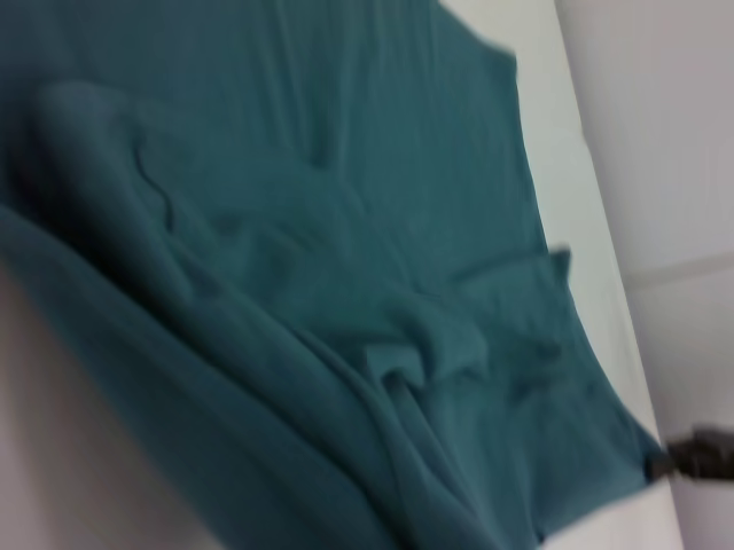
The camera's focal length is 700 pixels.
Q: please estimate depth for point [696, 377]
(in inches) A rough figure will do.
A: Estimated at 33 in.
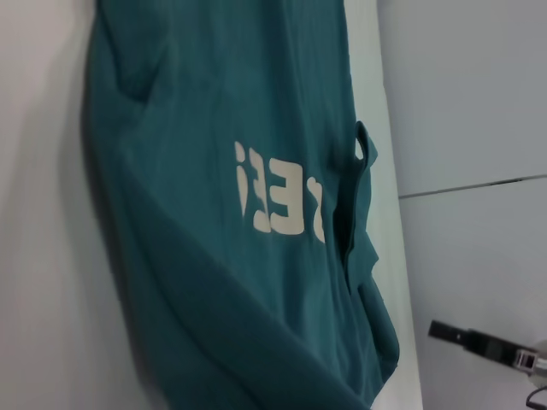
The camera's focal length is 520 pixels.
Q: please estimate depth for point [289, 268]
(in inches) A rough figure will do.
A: Estimated at 14 in.
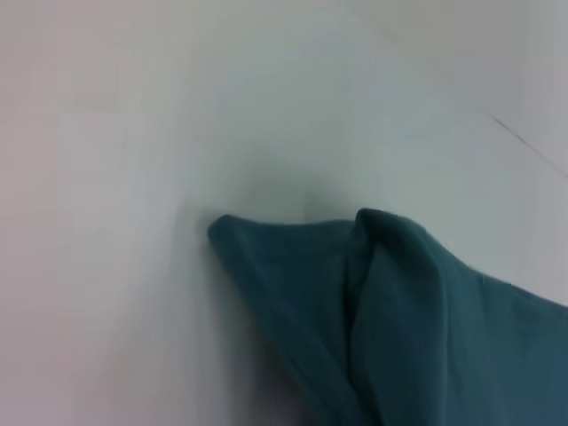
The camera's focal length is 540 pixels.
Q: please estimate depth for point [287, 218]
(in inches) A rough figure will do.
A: Estimated at 10 in.
